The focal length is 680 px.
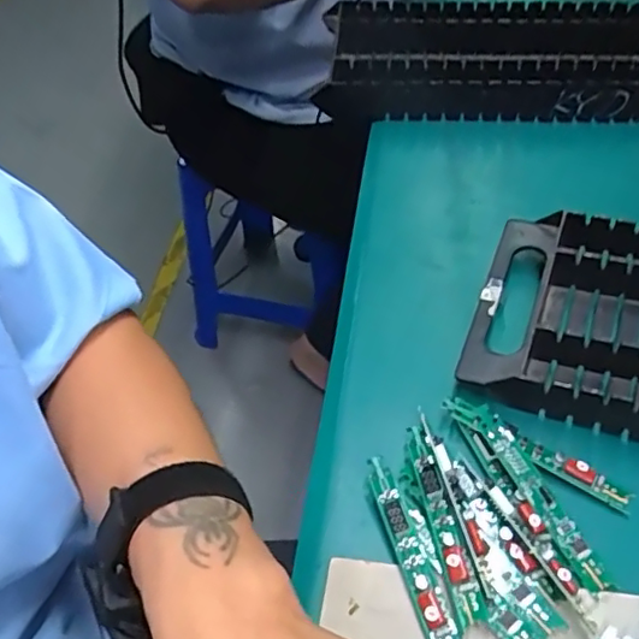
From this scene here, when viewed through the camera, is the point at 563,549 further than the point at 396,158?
No

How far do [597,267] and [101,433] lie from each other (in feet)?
0.98

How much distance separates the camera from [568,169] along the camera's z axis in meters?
0.50

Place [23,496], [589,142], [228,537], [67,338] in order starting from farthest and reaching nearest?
[589,142] > [67,338] > [23,496] > [228,537]

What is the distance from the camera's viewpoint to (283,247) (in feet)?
4.76

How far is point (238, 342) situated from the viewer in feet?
4.33

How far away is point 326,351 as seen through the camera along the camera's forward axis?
122.1 cm

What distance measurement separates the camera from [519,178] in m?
0.50

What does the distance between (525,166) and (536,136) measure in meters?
0.04

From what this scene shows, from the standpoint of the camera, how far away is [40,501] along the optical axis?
32.2 centimetres

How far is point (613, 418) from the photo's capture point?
0.35 metres

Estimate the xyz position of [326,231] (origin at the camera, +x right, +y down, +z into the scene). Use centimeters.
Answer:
(1.2, -12.5, 98.6)

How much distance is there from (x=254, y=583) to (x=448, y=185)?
0.34m

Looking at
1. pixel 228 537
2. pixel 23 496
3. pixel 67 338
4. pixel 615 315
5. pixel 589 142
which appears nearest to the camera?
pixel 228 537

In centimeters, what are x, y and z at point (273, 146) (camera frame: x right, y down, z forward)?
(-5.8, -22.5, 91.3)

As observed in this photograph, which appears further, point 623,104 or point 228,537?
point 623,104

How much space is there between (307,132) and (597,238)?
51.6 cm

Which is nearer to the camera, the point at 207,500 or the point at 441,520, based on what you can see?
the point at 207,500

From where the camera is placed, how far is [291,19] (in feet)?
2.43

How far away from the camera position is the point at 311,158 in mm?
902

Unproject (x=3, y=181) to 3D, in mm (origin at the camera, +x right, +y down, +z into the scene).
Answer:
(-148, -64, 339)

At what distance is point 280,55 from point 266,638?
2.386 ft

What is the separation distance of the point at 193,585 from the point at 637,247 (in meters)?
0.34
